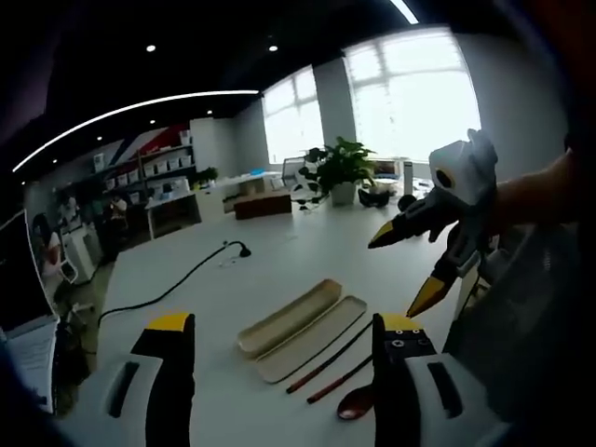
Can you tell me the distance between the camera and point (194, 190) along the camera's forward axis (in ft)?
9.595

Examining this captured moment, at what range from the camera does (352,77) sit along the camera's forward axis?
2.078 meters

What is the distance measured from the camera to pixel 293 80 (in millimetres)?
2969

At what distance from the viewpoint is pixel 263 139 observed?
423.7 cm

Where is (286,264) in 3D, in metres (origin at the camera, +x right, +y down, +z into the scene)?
(-0.019, 0.114, 0.559)

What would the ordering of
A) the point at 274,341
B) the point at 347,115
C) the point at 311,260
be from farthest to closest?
1. the point at 347,115
2. the point at 311,260
3. the point at 274,341

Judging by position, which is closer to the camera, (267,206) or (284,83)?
(267,206)

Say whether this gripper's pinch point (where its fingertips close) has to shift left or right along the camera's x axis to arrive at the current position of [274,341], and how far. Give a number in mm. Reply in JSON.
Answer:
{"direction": "left", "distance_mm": 29}

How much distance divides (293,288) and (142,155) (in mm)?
5856

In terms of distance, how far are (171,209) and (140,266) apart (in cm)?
413.8

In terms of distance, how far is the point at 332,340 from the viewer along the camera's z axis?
29.4 cm

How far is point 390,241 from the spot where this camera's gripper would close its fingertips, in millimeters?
189

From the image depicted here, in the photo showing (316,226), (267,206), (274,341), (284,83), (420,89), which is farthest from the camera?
(284,83)

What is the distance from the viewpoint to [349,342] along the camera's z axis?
28.4 cm

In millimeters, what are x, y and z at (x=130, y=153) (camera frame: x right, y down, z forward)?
(-4556, -2025, 3852)

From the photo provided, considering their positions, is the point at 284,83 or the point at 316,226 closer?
the point at 316,226

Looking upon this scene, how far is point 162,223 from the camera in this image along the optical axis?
3890mm

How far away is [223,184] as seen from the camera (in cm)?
315.3

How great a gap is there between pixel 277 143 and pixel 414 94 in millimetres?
2906

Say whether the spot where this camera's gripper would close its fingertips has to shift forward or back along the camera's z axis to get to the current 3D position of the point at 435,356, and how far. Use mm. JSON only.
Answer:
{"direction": "back", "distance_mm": 72}

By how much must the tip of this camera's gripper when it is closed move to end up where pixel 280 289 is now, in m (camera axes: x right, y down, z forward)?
(-0.027, 0.102, 0.331)

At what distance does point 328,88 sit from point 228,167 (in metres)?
3.808

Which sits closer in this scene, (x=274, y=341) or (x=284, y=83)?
(x=274, y=341)

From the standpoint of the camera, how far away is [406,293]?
1.188ft

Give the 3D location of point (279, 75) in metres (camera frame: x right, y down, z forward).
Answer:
(-0.269, -3.054, 3.183)

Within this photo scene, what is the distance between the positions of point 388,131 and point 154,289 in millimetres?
2632

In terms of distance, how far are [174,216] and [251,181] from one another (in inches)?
87.79
